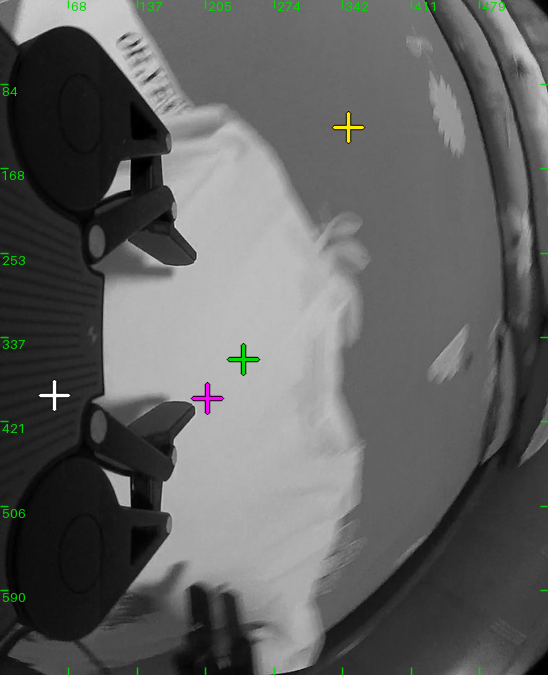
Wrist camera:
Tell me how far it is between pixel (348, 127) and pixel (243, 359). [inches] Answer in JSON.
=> {"value_in": 9}
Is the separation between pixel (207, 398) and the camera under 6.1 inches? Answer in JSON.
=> {"value": false}
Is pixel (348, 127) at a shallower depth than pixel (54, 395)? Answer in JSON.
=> {"value": false}
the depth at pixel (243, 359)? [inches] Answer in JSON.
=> {"value_in": 9}
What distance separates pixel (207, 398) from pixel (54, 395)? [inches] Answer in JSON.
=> {"value_in": 7}
